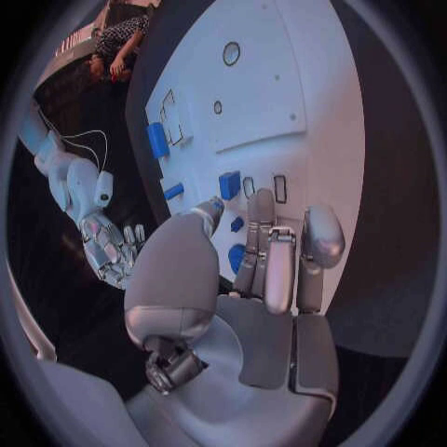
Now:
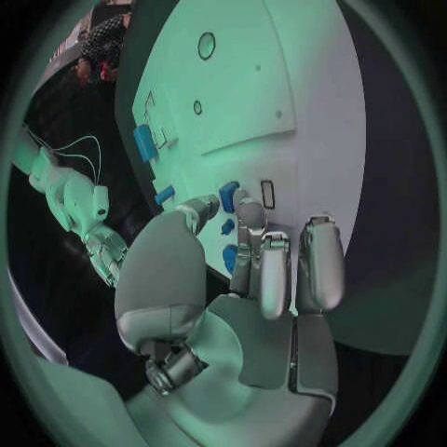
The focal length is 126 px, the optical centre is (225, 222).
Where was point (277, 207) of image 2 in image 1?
[288, 202]
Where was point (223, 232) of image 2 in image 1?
[232, 230]
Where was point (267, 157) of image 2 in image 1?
[280, 155]
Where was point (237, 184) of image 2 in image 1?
[250, 179]
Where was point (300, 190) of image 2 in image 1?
[309, 186]
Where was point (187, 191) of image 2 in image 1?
[197, 188]
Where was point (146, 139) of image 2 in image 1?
[160, 135]
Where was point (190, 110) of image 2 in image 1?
[210, 109]
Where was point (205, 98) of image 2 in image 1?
[226, 99]
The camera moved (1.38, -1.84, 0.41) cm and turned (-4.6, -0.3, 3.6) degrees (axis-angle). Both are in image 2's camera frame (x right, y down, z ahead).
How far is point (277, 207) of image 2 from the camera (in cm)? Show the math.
Same point in image 1: (288, 202)
Lens distortion: too large to triangulate
Depth ≈ 10.9 cm
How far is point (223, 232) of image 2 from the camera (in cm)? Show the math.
Same point in image 1: (232, 230)
Lens distortion: small
Without the rotation = (232, 230) rotated by (4.6, 0.3, -3.6) degrees = (233, 219)
Parallax in y = 219 - 232 = -13 px
Pixels from centre = 219 - 222 = -3 px
Depth = (focal length * move down - pixels from centre * move ahead) / parallax = (126 * (-1.84) - (-3) * 0.41) / (-13) = (-231.84 - (-1.23)) / (-13) = -230.61 / (-13) = 17.7 cm
